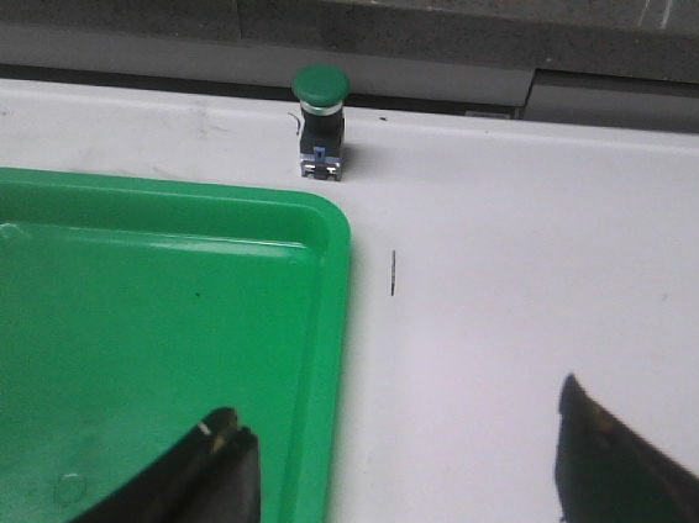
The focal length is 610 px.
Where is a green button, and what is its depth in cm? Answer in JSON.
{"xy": [319, 85], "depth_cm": 40.2}
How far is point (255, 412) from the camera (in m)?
0.35
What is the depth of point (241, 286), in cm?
39.3
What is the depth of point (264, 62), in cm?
48.2
